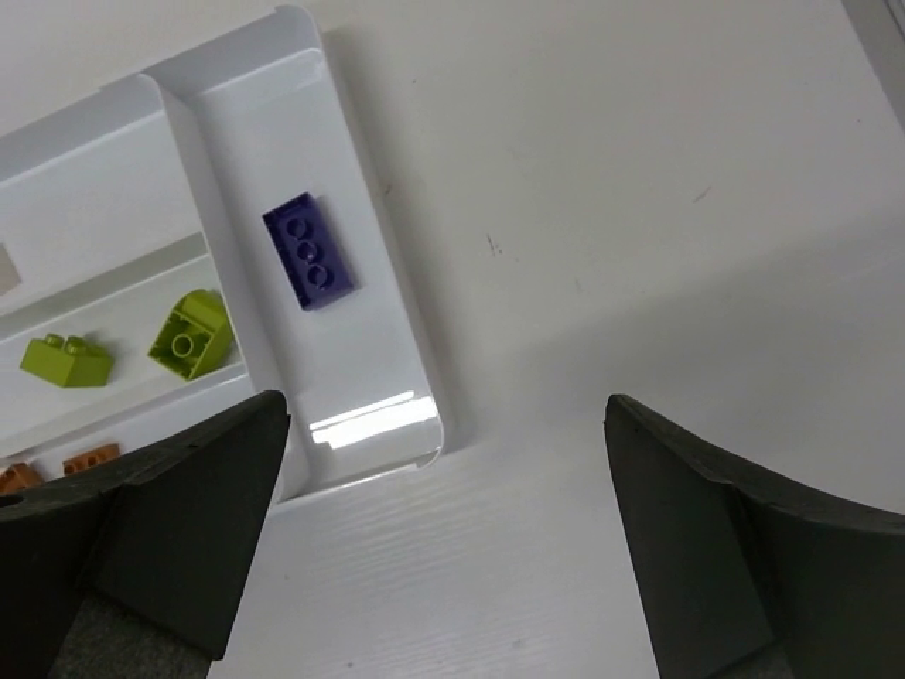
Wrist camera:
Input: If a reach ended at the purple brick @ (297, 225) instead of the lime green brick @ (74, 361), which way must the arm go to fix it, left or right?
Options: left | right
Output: left
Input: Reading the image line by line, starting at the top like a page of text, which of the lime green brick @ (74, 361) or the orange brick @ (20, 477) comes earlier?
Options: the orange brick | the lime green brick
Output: the lime green brick
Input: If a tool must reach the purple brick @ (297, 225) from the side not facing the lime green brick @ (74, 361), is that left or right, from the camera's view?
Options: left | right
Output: right
